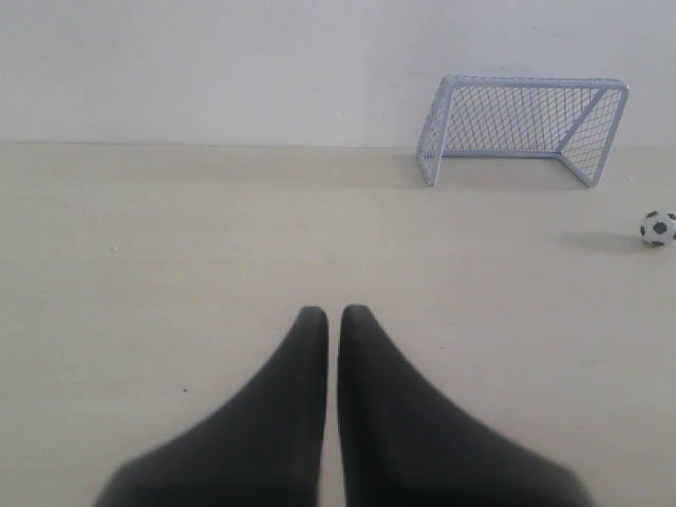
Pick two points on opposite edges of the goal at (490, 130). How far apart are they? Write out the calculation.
Physical size ≈ 22.7 cm
Edges: (422, 130), (616, 131)
Apparent size = √((616 − 422)² + (131 − 130)²) = 194 px
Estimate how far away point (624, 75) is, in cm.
69.4
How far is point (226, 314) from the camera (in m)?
0.416
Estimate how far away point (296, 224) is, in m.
0.535
